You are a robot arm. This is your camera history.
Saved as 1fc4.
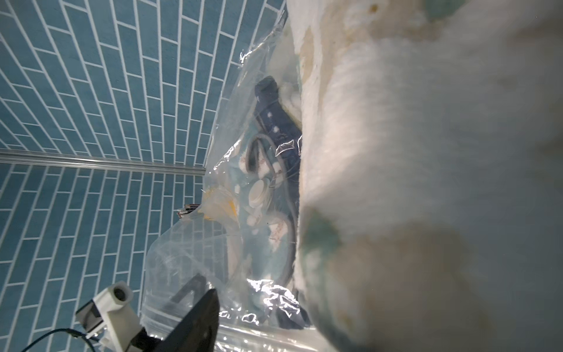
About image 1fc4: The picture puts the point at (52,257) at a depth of 62.5 centimeters.
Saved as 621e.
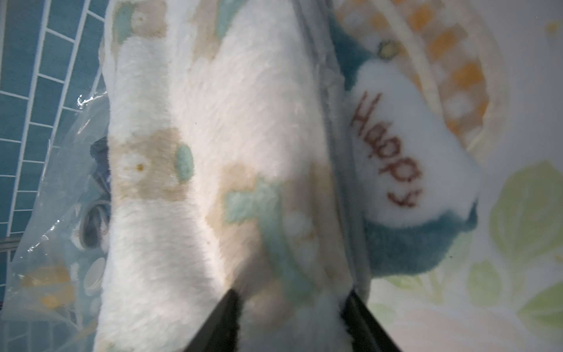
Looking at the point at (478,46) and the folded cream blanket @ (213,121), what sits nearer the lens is the folded cream blanket @ (213,121).
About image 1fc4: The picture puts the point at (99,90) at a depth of 54.0 centimeters.
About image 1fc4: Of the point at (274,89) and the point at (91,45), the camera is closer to the point at (274,89).
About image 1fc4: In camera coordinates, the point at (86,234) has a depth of 68.5 centimeters.
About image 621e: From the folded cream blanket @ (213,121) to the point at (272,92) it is 3.3 centimeters.
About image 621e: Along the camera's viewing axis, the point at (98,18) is 36.2 centimeters out.
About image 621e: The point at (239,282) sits 7.6 centimeters from the camera.
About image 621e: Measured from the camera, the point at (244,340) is 6.7 centimeters away.
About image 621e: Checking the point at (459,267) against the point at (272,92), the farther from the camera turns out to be the point at (459,267).
